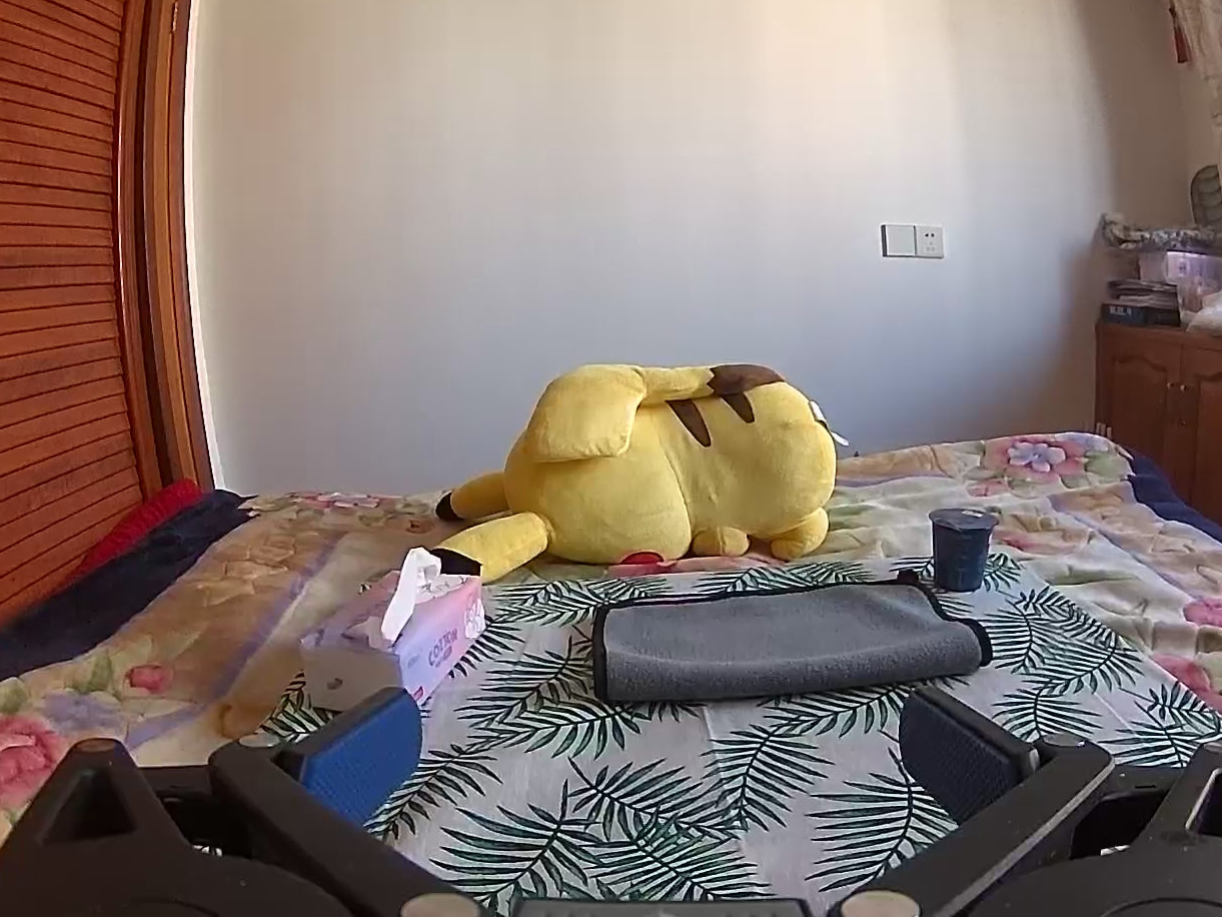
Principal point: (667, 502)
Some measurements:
<question>Locate the yellow plush toy in 3D relative to the camera. Output x, y, z in inches, where the axes are x right, y down, z forward.</question>
<answer>(-0.3, -2.3, 31.9)</answer>
<question>Report x, y, z in inches for the dark blue cup, relative to the camera, with axes x right, y down, z forward.</question>
<answer>(10.5, 1.0, 25.3)</answer>
